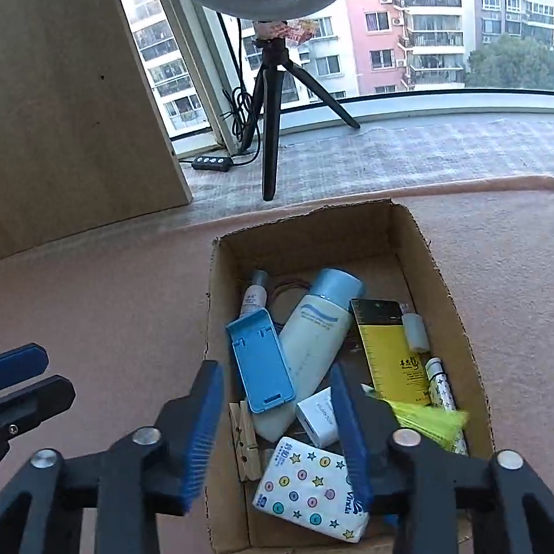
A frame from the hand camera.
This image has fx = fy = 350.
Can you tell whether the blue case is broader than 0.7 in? Yep
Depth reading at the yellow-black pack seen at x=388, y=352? 10.0 in
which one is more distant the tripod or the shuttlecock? The tripod
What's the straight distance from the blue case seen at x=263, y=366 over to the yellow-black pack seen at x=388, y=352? 3.8 in
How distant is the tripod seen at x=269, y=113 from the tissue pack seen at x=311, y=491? 15.0 in
